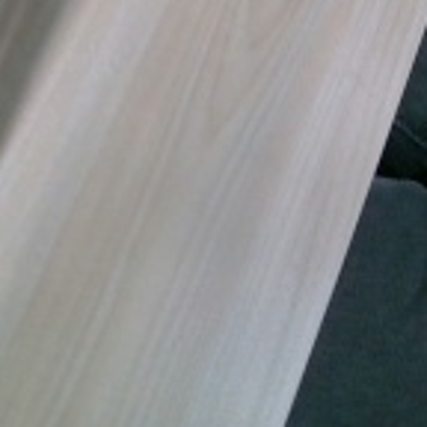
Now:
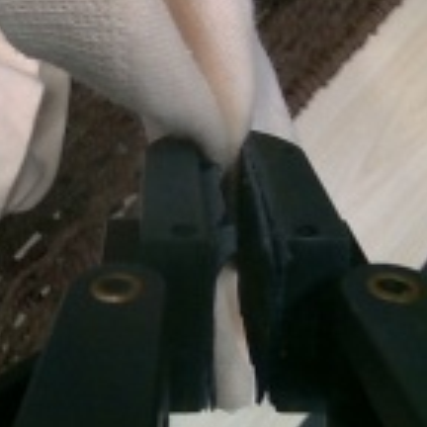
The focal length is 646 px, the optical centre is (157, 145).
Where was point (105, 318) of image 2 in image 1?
on the gripper
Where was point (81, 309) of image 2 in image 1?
on the gripper
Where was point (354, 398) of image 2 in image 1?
on the gripper
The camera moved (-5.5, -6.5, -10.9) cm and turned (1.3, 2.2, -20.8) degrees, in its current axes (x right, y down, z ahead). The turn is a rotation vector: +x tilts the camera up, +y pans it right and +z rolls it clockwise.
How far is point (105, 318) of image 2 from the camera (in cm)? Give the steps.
In image 1: it moves with the camera, so can't triangulate
Depth by eye ≈ 6.7 cm
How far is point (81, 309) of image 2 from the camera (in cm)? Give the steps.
In image 1: it moves with the camera, so can't triangulate
Depth by eye ≈ 6.8 cm
